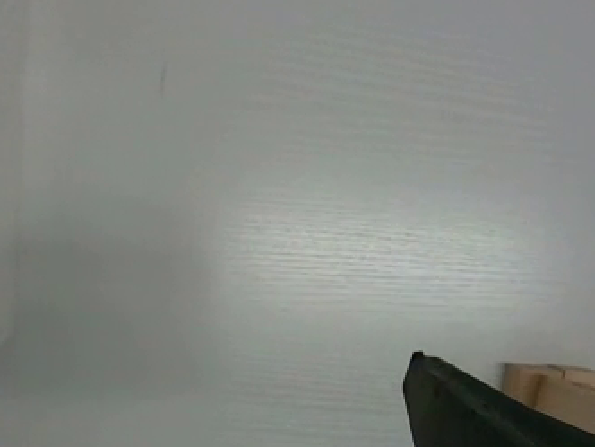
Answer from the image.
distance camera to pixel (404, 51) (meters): 0.37
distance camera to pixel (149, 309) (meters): 0.34
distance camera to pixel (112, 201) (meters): 0.34
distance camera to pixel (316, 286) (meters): 0.36
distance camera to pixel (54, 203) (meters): 0.33
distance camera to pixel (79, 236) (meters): 0.34
